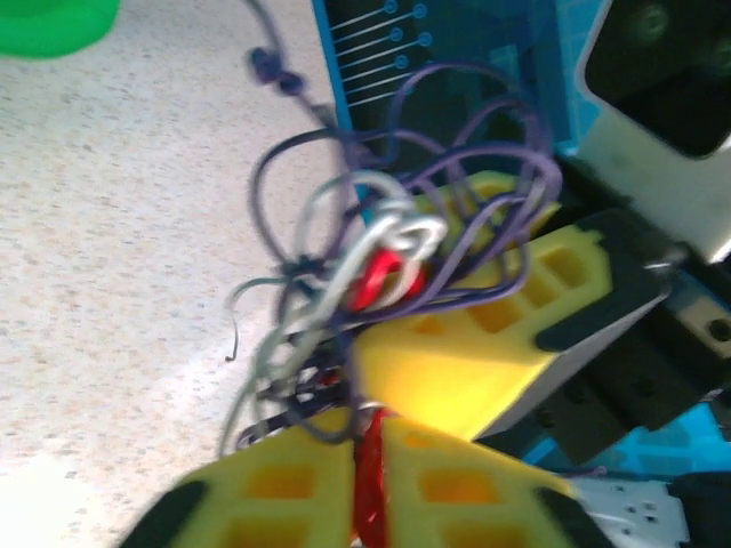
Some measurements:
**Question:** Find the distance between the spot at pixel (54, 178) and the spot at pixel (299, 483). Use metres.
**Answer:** 0.29m.

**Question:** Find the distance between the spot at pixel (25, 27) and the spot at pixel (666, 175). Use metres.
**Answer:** 0.24m.

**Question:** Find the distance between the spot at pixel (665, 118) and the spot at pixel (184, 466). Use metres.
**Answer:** 0.37m.

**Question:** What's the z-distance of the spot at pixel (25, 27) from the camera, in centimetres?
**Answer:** 18cm.

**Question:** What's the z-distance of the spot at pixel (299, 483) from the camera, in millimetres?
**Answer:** 71mm.

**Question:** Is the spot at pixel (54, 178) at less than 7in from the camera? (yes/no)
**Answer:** No.

